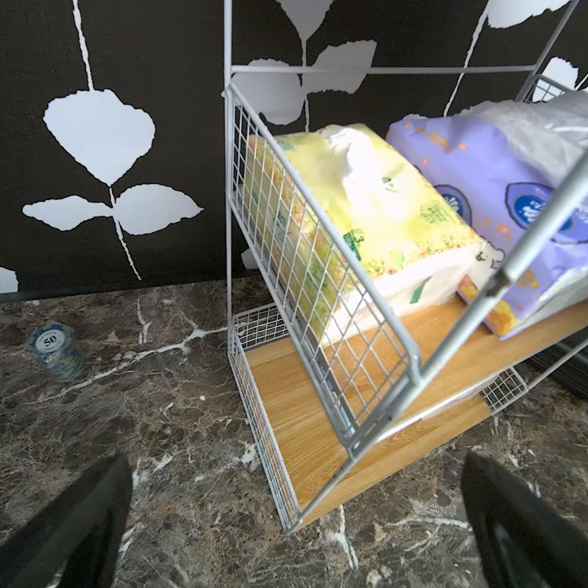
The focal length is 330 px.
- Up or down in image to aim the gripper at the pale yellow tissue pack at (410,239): up
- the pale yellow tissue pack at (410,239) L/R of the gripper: right
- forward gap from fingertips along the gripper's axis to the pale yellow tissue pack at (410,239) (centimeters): 9.3
